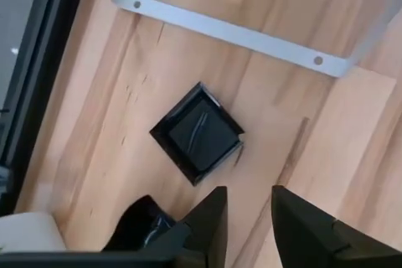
Q1. How far should the end effector advance along its axis to be level with the square plate at (197, 133)?
A1. 13.0cm along the approach axis.

Q2. Exercise: find the lateral displacement from the fingertips to the square plate at (197, 133).
A2. From here, 3.5cm to the left.

